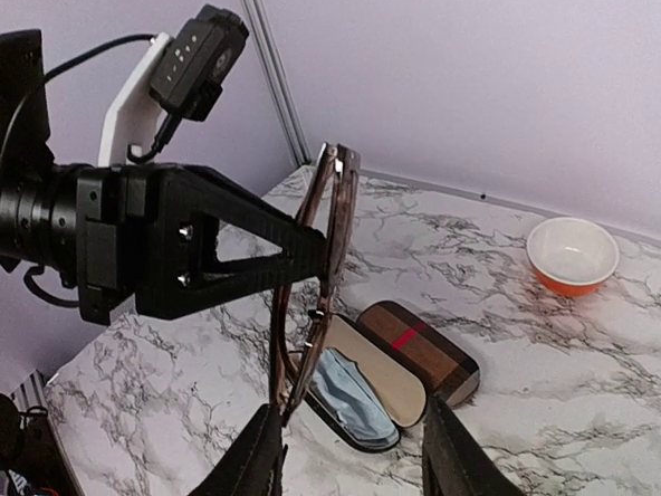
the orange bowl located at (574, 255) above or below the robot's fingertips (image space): above
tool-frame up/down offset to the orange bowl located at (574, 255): 0.137 m down
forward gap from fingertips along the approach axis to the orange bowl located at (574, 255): 0.311 m
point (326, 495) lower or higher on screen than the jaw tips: lower
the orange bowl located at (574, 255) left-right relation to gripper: right
